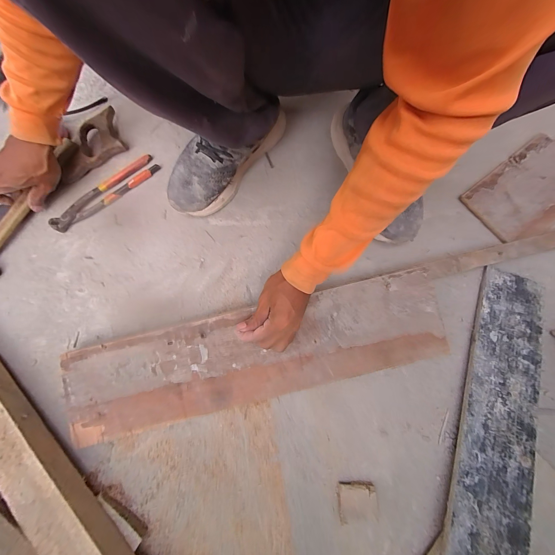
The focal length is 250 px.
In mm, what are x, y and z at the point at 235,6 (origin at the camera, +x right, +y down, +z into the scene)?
(-37, -239, 222)

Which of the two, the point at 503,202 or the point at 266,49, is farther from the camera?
the point at 503,202

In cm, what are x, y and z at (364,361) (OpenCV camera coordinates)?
(13.8, 13.3, 40.0)

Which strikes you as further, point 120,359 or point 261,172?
point 261,172

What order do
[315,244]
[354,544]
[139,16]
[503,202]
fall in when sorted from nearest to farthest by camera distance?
[139,16] → [315,244] → [354,544] → [503,202]

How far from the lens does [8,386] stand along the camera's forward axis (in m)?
0.389

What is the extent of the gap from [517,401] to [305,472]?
0.335m

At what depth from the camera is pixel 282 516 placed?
36.6 cm

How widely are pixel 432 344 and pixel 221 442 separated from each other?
1.190 ft

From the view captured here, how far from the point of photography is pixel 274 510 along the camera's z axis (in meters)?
0.368

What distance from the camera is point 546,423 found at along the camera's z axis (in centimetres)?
39.1

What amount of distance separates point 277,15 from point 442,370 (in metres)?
0.537

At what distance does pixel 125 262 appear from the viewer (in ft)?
1.491

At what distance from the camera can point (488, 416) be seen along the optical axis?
371 millimetres

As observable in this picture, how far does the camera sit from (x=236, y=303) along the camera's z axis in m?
0.439

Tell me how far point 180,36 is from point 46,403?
0.526 m

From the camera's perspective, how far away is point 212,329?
1.304 feet

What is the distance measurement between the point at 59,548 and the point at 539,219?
35.68 inches

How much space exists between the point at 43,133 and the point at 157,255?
9.13 inches

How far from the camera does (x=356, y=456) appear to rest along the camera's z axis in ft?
1.246

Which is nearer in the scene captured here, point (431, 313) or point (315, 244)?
point (315, 244)

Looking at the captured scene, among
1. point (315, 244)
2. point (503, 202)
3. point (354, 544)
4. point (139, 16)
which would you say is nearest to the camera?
point (139, 16)

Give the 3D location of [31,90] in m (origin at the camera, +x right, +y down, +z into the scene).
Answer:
(-0.334, -0.255, 0.343)
